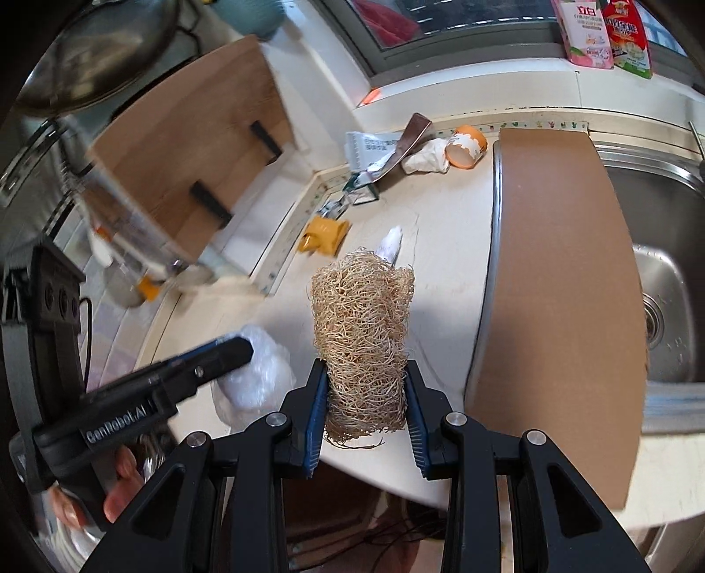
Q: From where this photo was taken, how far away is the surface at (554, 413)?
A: 6.2 in.
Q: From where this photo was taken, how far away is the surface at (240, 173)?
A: 15.1 in.
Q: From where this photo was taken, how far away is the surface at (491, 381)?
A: 7.8 in.
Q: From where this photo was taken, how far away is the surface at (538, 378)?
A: 6.9 in.
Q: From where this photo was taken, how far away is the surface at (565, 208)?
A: 9.0 in.
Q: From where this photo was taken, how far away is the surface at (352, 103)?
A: 17.9 in.
